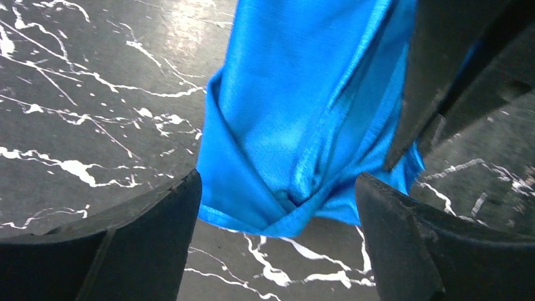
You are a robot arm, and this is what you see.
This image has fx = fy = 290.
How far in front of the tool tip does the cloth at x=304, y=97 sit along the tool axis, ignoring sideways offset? The gripper's remaining advance to be level with the cloth at x=304, y=97 is 54 millimeters.
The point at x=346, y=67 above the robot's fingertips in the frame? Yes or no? Yes.
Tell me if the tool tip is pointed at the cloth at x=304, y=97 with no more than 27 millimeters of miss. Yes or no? yes
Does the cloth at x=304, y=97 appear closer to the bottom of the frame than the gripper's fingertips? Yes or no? No.
